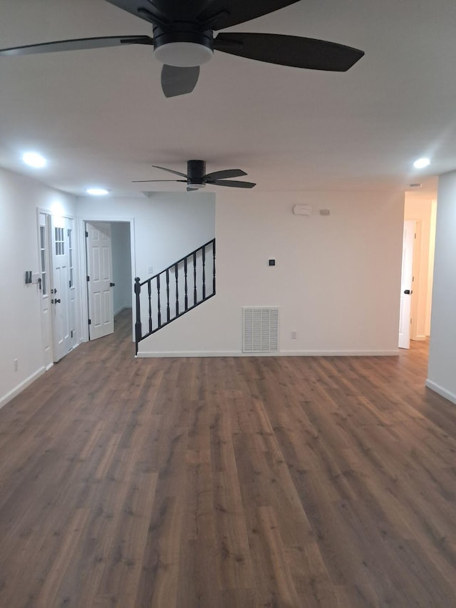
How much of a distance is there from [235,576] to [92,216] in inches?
242

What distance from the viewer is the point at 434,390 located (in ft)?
16.3

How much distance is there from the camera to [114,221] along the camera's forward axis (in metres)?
7.18

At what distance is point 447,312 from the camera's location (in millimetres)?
4730

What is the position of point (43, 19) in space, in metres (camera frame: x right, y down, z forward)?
(-0.68, -1.05, 1.58)

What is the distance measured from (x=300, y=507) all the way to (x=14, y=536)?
170 centimetres

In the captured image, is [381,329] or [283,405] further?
[381,329]

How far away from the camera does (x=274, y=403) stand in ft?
15.0

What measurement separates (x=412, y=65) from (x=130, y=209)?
580cm

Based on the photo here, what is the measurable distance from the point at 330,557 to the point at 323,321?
447 cm

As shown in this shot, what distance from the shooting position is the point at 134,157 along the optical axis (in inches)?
154

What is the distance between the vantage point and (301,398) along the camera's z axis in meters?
4.72

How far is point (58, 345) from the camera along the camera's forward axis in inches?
243

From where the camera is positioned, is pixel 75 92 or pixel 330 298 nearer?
pixel 75 92

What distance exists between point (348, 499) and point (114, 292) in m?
8.47

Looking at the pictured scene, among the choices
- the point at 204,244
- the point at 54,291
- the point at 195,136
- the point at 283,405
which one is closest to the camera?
the point at 195,136

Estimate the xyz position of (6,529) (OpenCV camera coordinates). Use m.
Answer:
(-1.28, 1.31, 2.49)

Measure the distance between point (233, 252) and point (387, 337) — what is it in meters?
2.70

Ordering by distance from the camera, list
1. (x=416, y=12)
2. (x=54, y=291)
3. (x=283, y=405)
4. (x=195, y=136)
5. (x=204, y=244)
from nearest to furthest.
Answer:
(x=416, y=12) < (x=195, y=136) < (x=283, y=405) < (x=54, y=291) < (x=204, y=244)

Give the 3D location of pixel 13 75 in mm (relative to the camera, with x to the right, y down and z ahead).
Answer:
(-1034, -1097, 2062)

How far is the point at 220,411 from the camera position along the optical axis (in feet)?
14.1

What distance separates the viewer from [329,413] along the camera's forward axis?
4301 mm
